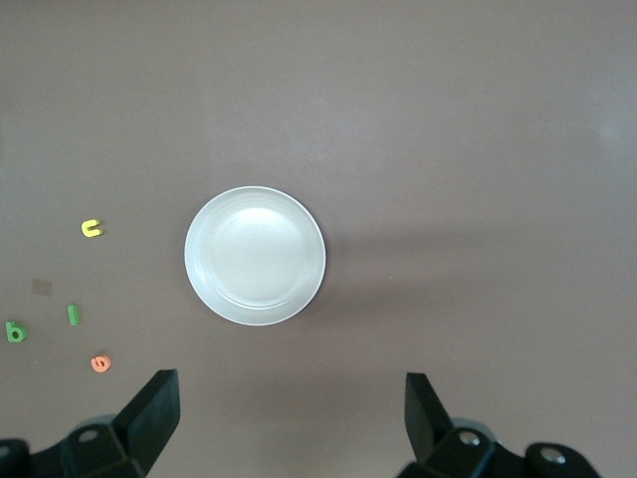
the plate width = 20 centimetres
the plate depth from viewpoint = 56 centimetres
